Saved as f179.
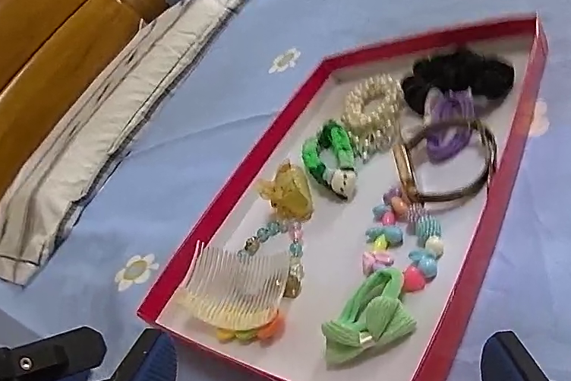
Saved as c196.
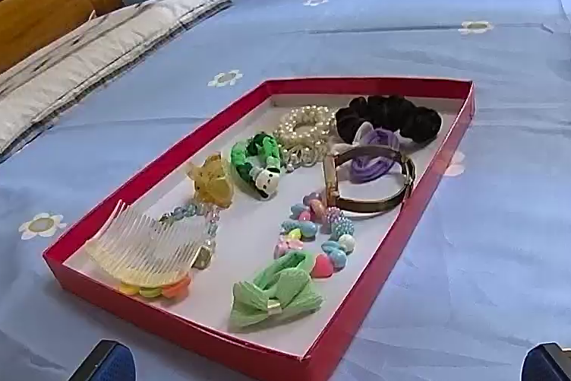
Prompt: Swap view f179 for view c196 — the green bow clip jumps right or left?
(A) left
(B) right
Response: (A) left

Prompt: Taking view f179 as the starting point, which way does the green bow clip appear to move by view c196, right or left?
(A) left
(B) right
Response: (A) left

